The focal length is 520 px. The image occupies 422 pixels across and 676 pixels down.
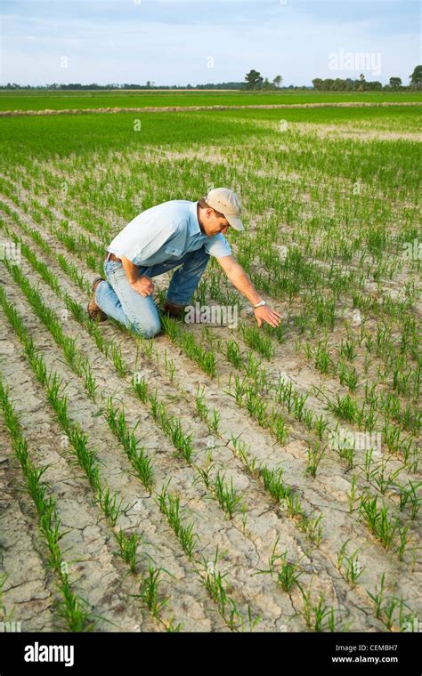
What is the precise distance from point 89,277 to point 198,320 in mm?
1596

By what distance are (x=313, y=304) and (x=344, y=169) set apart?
7.51 m

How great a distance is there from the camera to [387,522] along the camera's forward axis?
2318mm

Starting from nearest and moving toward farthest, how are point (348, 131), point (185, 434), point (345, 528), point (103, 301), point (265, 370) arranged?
point (345, 528) → point (185, 434) → point (265, 370) → point (103, 301) → point (348, 131)

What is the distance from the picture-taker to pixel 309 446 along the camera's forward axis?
276 cm

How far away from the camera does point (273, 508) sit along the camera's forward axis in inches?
97.0

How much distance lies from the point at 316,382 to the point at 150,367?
3.92 ft

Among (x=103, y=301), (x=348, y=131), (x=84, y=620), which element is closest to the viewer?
(x=84, y=620)

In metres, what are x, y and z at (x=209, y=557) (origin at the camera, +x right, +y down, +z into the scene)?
(-0.01, 0.93, 2.21)

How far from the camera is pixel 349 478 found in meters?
2.65

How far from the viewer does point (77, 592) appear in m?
2.05

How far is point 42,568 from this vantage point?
7.07ft

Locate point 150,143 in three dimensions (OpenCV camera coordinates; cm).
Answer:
(-195, -633, 1694)

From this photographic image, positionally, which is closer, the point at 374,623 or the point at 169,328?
the point at 374,623

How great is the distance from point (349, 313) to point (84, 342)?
2293 millimetres

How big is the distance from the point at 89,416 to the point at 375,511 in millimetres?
1759

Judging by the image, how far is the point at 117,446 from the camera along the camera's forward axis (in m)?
2.93

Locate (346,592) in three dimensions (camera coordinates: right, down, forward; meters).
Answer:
(0.53, 1.00, 2.04)

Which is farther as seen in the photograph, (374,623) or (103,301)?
(103,301)

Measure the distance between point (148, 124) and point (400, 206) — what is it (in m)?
18.3

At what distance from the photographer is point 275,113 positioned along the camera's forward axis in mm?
33094

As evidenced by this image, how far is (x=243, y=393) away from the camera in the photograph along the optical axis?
10.8 feet

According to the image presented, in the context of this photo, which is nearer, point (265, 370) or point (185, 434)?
point (185, 434)
